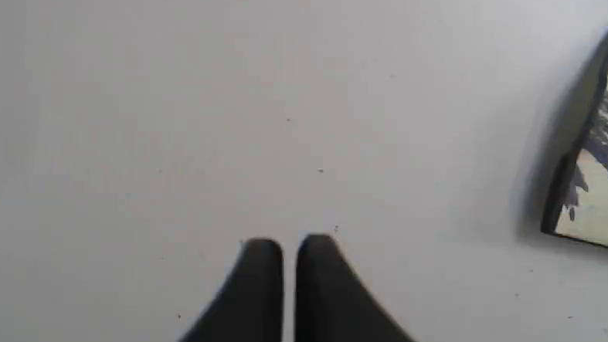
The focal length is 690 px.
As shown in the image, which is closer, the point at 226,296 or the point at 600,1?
the point at 226,296

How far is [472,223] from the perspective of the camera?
27.6 cm

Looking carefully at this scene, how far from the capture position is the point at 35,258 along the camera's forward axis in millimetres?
258

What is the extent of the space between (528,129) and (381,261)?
77 mm

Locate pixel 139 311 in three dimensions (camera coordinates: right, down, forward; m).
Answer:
(-0.062, 0.053, 0.265)

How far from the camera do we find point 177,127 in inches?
10.17

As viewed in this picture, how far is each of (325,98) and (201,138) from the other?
0.050 m

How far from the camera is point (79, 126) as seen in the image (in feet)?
0.834

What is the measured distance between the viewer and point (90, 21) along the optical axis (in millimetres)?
250

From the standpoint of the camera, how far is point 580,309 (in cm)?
28.5

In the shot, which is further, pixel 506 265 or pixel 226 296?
pixel 506 265

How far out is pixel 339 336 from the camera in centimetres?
8.5

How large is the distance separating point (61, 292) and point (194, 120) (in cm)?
8.1

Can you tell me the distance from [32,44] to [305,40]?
0.101 metres

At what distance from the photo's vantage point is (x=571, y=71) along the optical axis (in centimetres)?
27.4

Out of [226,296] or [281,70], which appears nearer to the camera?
[226,296]

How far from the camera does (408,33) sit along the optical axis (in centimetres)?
26.5

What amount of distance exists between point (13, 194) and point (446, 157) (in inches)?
6.44

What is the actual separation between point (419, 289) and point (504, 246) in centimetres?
3.8

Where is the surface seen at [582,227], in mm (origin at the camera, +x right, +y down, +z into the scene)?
(104, 21, 268)

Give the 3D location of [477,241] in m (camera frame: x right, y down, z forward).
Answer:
(0.067, 0.027, 0.277)
